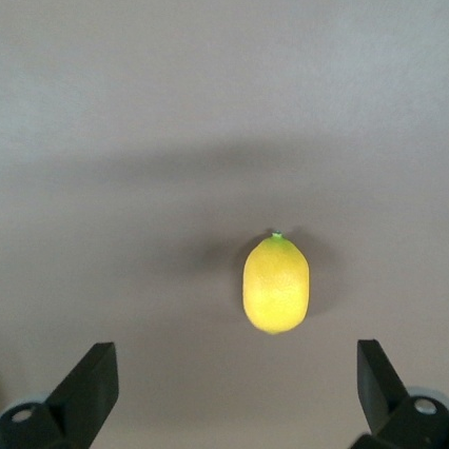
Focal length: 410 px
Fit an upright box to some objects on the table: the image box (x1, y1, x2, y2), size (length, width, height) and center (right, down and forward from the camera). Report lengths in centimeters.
1. yellow lemon: [242, 232, 310, 334]; [7.9, 5.7, 5.6]; [4.8, 5.0, 37.3] cm

